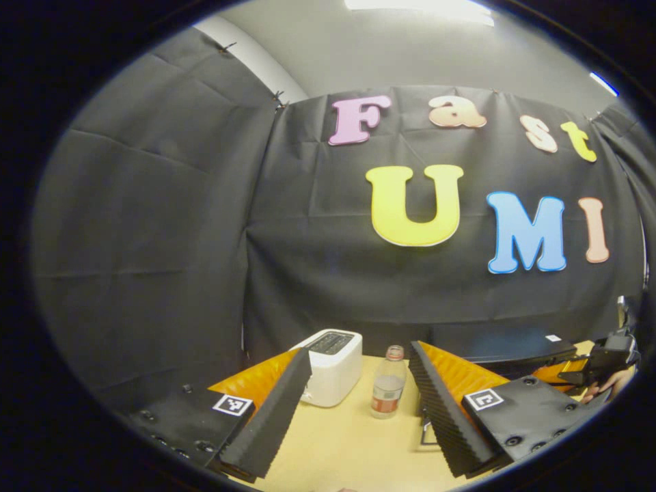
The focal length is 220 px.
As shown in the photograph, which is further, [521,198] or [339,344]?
[521,198]

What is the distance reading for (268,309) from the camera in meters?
0.859

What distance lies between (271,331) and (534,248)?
1.112 m

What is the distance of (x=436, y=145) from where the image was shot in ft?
2.349

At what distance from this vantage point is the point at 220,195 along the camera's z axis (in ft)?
2.499

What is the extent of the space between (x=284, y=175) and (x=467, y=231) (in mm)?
788

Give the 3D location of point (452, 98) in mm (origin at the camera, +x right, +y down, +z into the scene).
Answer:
(600, -874, 727)

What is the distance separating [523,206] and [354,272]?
2.359 ft

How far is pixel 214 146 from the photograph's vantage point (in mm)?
733

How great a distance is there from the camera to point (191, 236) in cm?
64.7

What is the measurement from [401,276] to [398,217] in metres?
0.230

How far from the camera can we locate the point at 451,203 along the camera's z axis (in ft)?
2.152

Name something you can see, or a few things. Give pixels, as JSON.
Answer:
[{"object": "table", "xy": [352, 443]}]

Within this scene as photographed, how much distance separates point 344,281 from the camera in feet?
2.503

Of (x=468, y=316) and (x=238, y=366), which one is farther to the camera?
(x=238, y=366)

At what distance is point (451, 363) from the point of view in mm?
96

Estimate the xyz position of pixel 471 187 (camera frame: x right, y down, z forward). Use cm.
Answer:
(51.3, -24.9, 64.6)

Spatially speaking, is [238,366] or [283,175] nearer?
[238,366]
